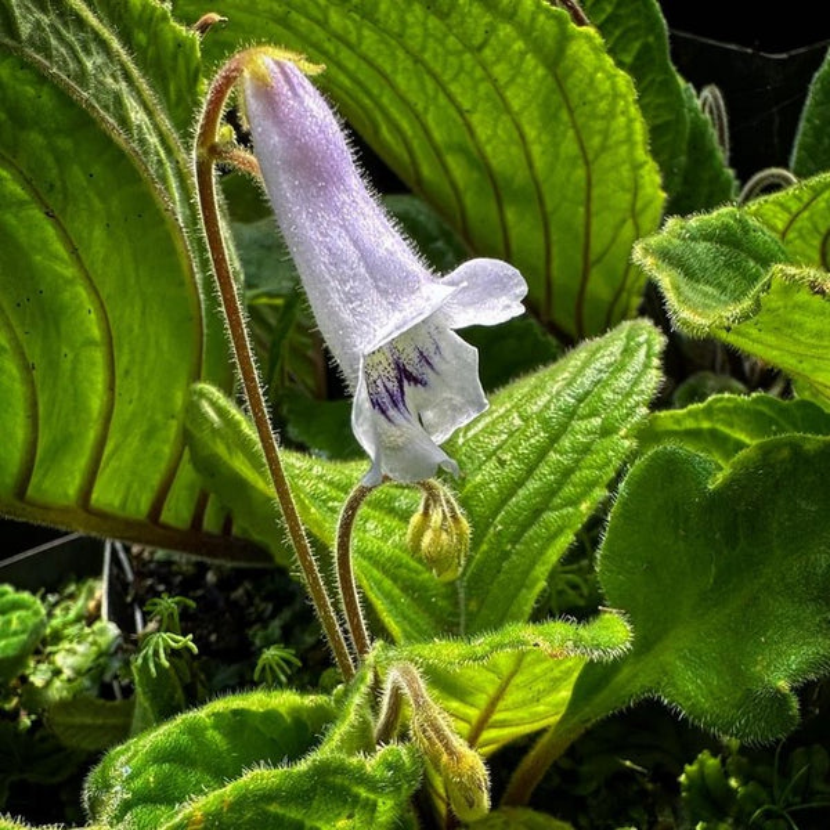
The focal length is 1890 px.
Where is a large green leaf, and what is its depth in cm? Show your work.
Pixel: (500, 483)
Edge pixels: (255, 533), (632, 446)
Size in pixels = √((632 − 255)² + (533 − 446)²) = 387 px
Physical size ≈ 4.5 cm
Depth = focal length × physical size / size in pixels = 1890 × 4.5 / 387 = 22.0 cm
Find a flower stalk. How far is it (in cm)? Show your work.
Pixel: (245, 349)
Edge pixels: (212, 83), (345, 675)
Size in pixels = √((345 − 212)² + (675 − 83)²) = 607 px
Physical size ≈ 6.0 cm
Depth = focal length × physical size / size in pixels = 1890 × 6.0 / 607 = 18.7 cm
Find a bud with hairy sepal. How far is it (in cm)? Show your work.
Pixel: (444, 747)
Edge pixels: (397, 664), (483, 815)
Size in pixels = √((483 − 397)² + (815 − 664)²) = 174 px
Physical size ≈ 1.6 cm
Depth = focal length × physical size / size in pixels = 1890 × 1.6 / 174 = 17.4 cm
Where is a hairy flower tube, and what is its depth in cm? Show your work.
Pixel: (372, 284)
Edge pixels: (260, 56), (455, 471)
Size in pixels = √((455 − 260)² + (471 − 56)²) = 459 px
Physical size ≈ 4.2 cm
Depth = focal length × physical size / size in pixels = 1890 × 4.2 / 459 = 17.3 cm
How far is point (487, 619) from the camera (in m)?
0.22
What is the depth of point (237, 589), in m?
0.27
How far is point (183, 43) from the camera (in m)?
0.22
